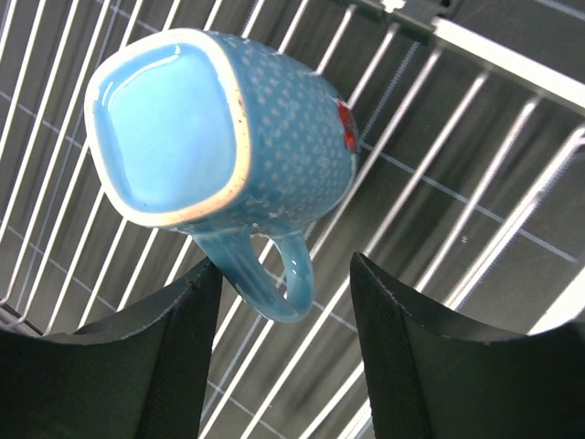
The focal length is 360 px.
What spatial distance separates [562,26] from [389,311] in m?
0.196

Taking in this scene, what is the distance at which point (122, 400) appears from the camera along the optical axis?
0.205ft

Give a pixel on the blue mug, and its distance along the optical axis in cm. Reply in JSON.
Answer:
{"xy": [219, 137], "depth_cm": 9.2}

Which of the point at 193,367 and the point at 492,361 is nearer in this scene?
the point at 492,361

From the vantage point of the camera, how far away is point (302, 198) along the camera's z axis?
0.402ft

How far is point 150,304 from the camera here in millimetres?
95

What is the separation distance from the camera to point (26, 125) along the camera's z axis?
0.306 meters

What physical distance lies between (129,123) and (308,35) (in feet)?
0.539

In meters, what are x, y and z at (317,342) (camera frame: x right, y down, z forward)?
(0.017, 0.085, 0.251)

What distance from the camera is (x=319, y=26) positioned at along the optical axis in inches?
8.78

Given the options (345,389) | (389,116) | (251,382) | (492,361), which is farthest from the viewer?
(251,382)

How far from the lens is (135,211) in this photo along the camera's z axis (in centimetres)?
10.2

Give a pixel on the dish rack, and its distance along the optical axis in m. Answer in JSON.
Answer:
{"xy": [458, 182], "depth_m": 0.211}

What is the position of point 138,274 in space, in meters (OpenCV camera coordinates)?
(-0.126, 0.043, 0.291)

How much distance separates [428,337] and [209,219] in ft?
0.205

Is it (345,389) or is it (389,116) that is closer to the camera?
(389,116)

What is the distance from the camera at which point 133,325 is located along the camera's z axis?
8.0cm

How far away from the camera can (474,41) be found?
14.1 centimetres

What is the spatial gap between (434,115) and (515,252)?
0.304ft
